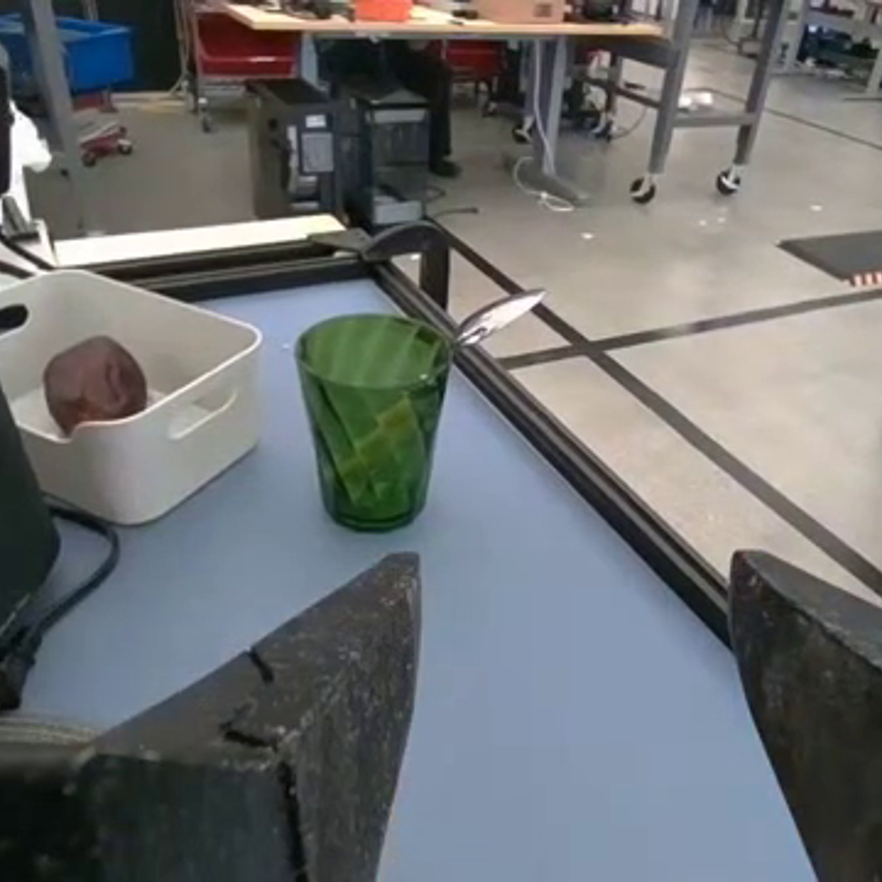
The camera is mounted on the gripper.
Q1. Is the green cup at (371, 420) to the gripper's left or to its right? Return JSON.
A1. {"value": "left"}

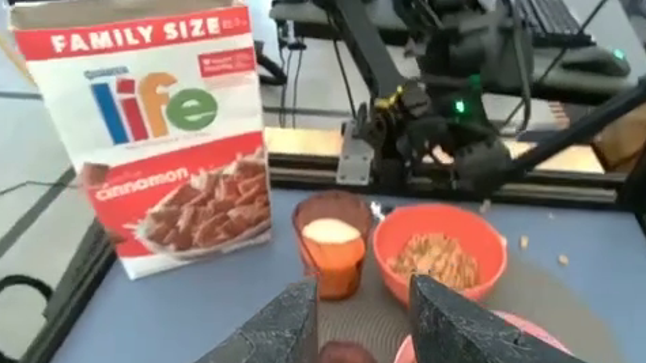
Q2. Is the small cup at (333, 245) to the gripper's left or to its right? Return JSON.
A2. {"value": "left"}

